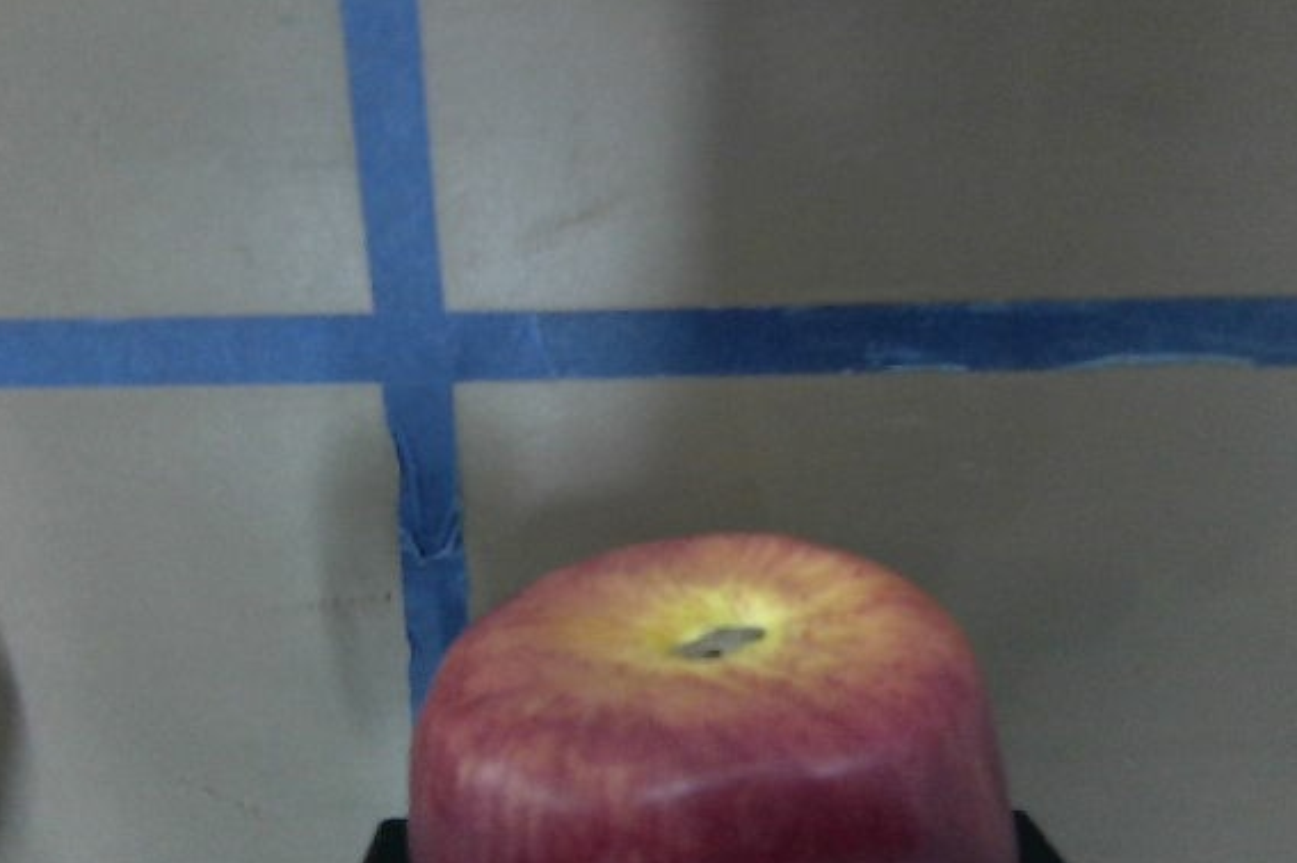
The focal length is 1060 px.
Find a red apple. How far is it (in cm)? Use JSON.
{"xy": [709, 788], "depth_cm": 11.8}
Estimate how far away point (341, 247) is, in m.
0.14
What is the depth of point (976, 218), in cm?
14.1
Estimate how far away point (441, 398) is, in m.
0.15
